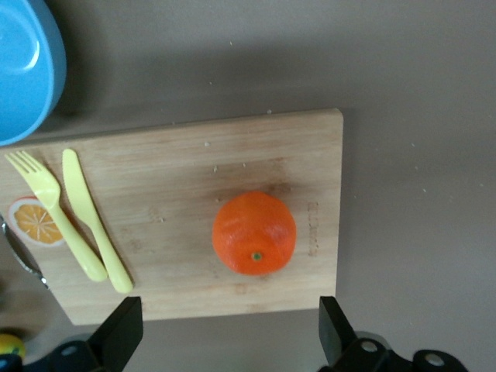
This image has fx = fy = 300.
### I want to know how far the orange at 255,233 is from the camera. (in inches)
9 inches

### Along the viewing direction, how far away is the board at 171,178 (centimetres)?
27 centimetres

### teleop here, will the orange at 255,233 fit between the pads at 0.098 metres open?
yes

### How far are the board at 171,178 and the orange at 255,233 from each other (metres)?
0.09 metres

